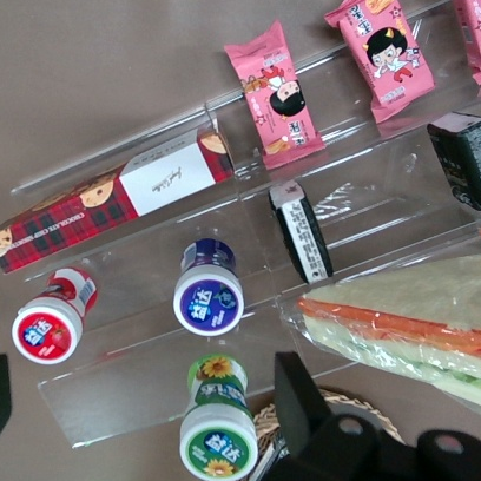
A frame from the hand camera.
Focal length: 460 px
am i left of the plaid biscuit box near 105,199 Nope.
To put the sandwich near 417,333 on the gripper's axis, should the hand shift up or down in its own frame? Down.
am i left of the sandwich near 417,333 Yep.
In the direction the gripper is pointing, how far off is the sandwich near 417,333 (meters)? 0.134 meters.
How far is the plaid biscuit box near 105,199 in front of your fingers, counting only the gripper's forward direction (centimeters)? 24.9 centimeters.
